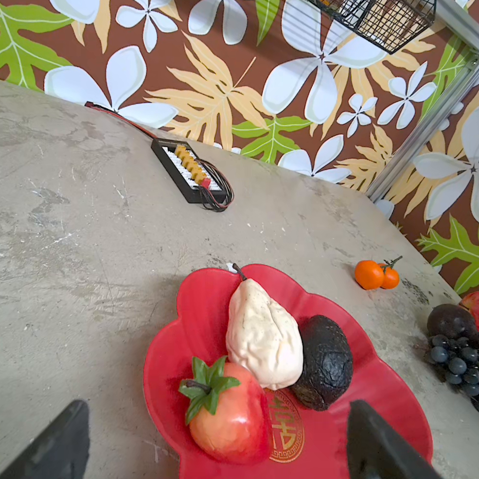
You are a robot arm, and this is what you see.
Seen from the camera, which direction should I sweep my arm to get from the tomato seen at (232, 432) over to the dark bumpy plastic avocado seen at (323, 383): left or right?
right
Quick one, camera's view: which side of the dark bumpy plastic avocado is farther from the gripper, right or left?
right
